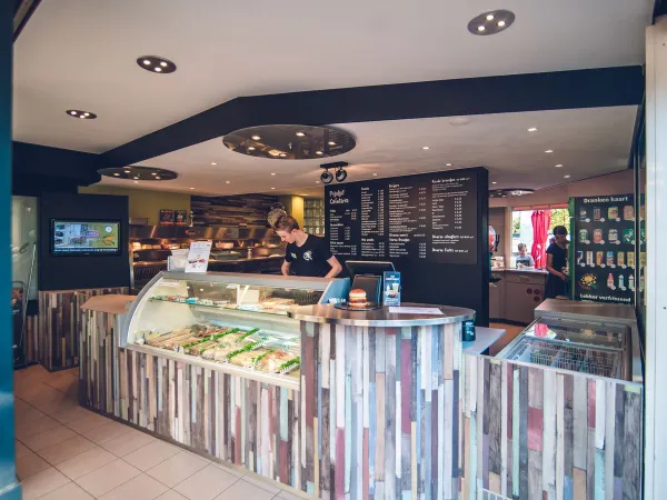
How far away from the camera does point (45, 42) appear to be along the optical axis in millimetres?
2346

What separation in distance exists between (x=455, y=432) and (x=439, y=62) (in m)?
2.37

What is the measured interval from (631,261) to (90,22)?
180 inches

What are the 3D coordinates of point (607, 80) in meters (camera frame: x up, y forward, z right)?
(1.18, 2.62, 1.91)

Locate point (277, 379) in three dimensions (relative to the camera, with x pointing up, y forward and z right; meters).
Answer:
(-0.85, 2.47, -0.37)

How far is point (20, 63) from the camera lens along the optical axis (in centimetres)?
262

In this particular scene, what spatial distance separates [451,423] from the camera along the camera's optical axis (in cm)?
213

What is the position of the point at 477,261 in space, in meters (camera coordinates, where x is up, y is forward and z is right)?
(-0.16, 5.19, 1.98)

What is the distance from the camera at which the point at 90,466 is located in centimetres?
273

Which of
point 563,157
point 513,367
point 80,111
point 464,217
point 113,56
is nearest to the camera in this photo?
point 513,367

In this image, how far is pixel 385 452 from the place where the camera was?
216 cm

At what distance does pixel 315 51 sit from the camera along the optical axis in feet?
8.00

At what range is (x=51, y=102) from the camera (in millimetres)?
3393

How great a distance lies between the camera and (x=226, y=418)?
8.80 ft

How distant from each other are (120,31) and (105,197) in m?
3.84

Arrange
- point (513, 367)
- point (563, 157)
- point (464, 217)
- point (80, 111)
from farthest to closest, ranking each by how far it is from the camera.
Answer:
point (464, 217) → point (563, 157) → point (80, 111) → point (513, 367)

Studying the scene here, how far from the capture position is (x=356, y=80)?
2916 mm

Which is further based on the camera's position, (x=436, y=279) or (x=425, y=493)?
(x=436, y=279)

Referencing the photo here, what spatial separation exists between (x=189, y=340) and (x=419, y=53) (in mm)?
2766

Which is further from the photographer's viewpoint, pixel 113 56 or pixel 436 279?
pixel 436 279

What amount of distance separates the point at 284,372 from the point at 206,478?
92cm

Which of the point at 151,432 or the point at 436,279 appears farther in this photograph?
the point at 436,279

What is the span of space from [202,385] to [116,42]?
2.35 metres
